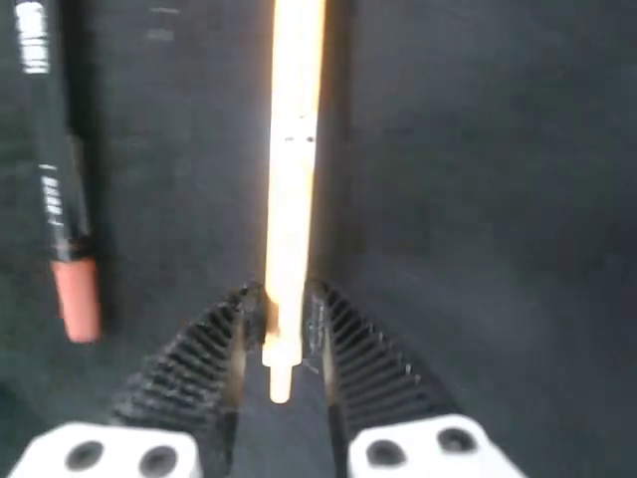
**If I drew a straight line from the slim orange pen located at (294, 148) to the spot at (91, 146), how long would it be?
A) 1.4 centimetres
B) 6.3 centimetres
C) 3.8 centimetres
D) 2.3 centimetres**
B)

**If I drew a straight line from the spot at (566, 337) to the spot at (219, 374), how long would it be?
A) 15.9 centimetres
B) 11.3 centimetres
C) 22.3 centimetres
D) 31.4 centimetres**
B)

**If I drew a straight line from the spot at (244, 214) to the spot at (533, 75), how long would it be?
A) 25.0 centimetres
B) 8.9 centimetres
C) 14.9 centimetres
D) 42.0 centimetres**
B)

